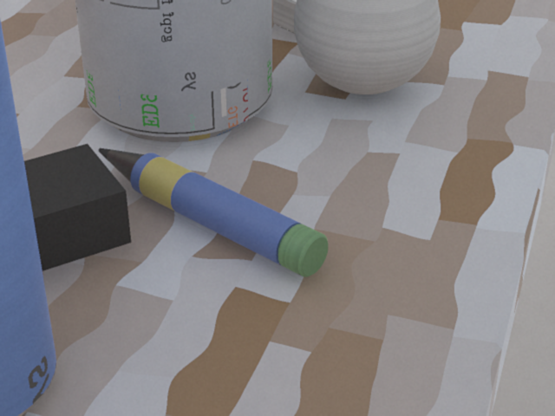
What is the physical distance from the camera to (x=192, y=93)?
419 mm

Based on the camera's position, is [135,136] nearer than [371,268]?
No

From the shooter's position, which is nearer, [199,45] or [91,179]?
[91,179]

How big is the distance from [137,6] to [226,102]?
0.176 ft

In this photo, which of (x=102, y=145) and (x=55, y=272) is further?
(x=102, y=145)

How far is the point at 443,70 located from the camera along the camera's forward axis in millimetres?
486

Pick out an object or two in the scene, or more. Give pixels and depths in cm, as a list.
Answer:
- marker [223, 211]: 37.3 cm

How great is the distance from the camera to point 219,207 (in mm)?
374

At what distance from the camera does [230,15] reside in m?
0.408

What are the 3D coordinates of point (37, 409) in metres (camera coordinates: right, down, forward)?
(-0.069, 0.058, 0.314)

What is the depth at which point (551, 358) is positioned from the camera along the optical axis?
1317mm

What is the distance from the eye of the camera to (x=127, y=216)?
37.4cm

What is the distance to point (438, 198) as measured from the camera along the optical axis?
402 mm

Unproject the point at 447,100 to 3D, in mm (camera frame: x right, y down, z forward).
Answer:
(73, -46, 464)

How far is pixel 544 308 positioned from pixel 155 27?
1084 millimetres

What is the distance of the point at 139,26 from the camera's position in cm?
40.3

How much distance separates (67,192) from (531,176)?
0.573 feet
